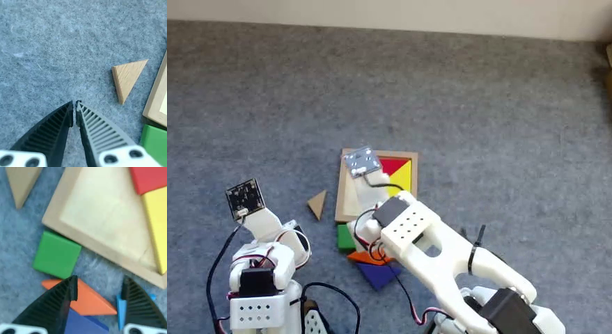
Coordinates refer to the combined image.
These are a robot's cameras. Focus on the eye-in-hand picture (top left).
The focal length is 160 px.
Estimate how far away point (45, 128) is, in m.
0.097
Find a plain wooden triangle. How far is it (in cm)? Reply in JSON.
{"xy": [128, 77], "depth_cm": 14.0}
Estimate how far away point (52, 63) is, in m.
0.137
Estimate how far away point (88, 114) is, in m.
0.109
